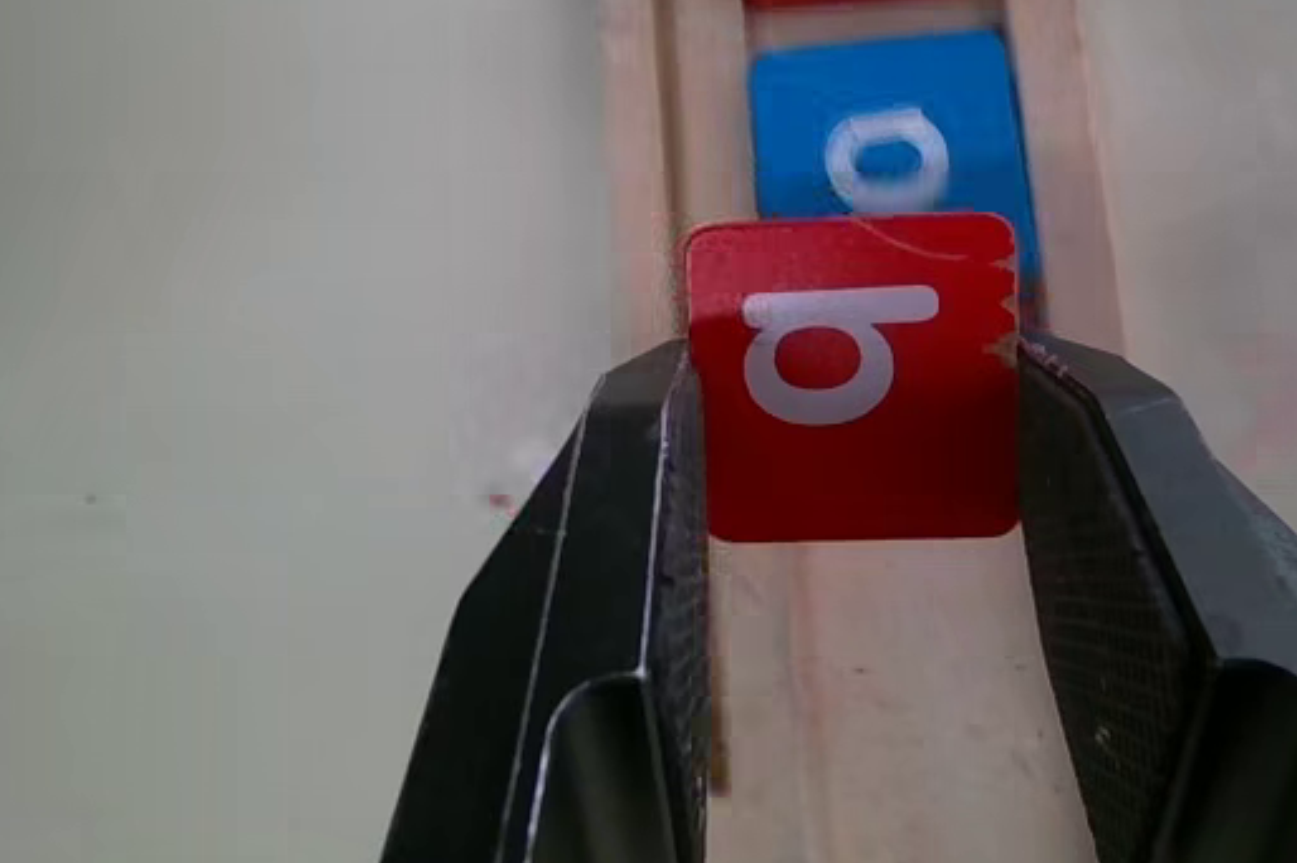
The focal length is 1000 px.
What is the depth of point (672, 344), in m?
0.099
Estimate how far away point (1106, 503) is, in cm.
6.8
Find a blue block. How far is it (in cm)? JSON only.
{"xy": [876, 127], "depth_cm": 11.3}
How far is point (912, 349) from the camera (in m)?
0.092
